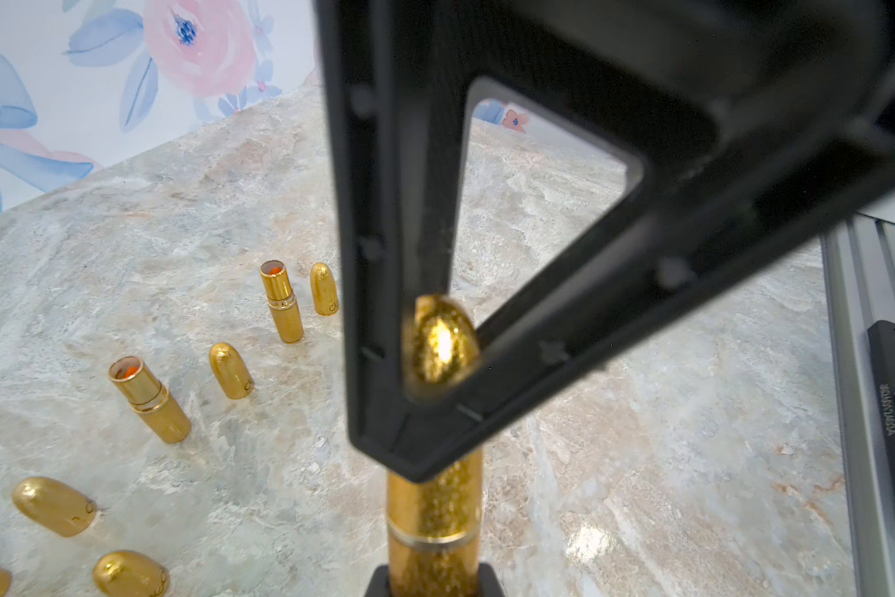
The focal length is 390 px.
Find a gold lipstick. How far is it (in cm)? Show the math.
Position in the image: (156, 407)
Endpoints: (118, 361), (183, 437)
Apparent size = √((183 - 118)² + (437 - 361)²) = 100 px
True size ≈ 5.8 cm
Depth = focal length · true size / apparent size = 390 · 5.8 / 100 = 22.6 cm
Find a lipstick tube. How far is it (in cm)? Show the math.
Position in the image: (273, 271)
Endpoints: (268, 261), (295, 342)
Apparent size = √((295 - 268)² + (342 - 261)²) = 85 px
True size ≈ 6.0 cm
Depth = focal length · true size / apparent size = 390 · 6.0 / 85 = 27.5 cm
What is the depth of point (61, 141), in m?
0.41
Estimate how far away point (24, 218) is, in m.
0.37
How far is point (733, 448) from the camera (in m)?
0.26
